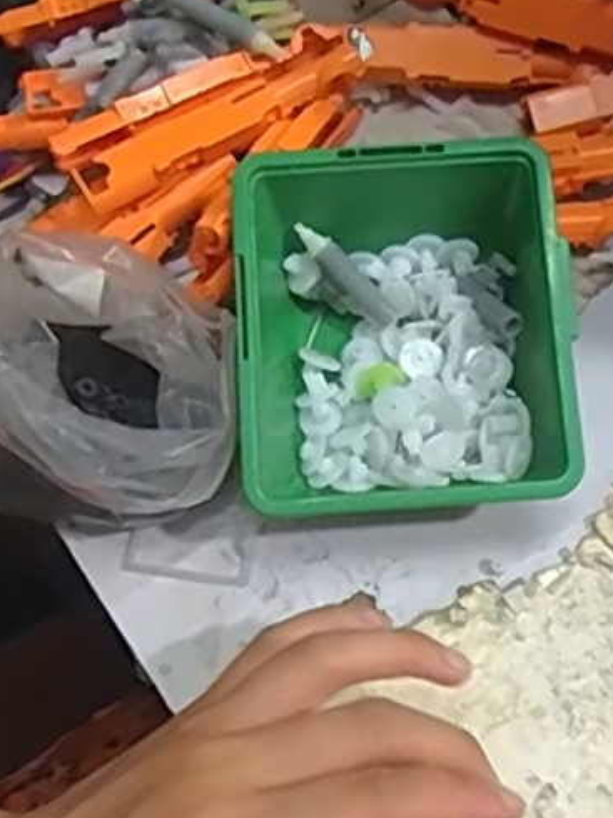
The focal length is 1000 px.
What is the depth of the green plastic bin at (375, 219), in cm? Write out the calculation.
Edge pixels: (413, 144), (411, 513)
True size ≈ 12.9 cm
Apparent size = √((413 - 411)² + (513 - 144)²) = 369 px
Distance = focal length × true size / apparent size = 1000 × 12.9 / 369 = 35.0 cm
